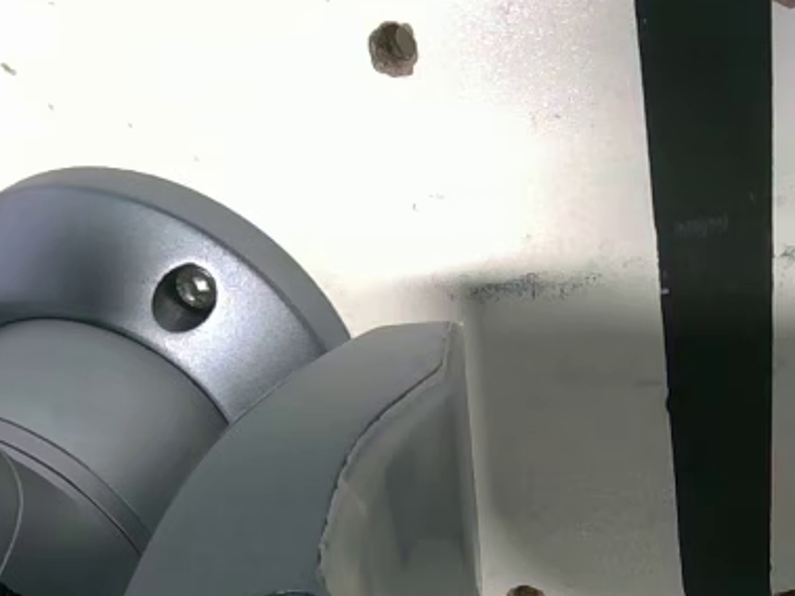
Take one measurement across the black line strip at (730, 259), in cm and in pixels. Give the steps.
Actual size ≈ 1.9 cm
Opposite edges: (659, 259), (770, 259)
Apparent size = 770 - 659 = 111 px
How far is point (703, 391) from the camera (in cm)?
16.5
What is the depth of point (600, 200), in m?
0.15
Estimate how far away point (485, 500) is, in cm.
19.6
